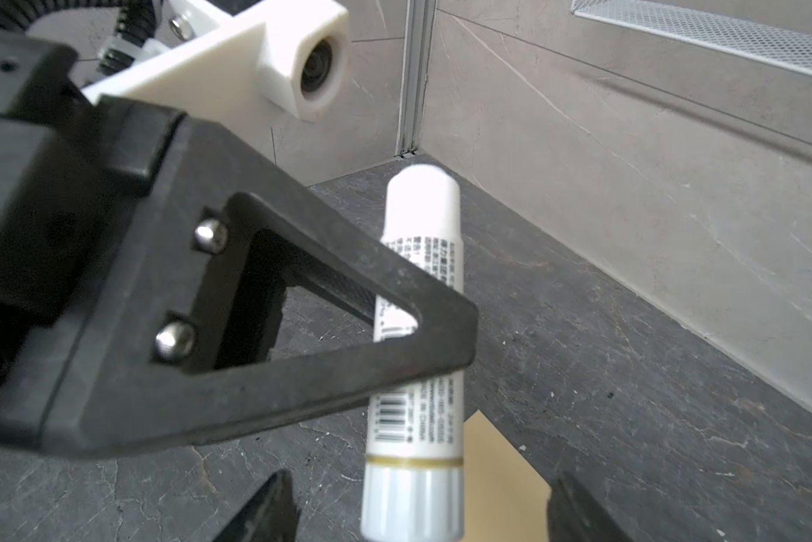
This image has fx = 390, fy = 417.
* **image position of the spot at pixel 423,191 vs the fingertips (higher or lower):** Higher.
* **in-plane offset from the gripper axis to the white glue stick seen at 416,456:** 0.00 meters to the left; 0.01 meters up.
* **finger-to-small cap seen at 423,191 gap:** 0.07 meters.
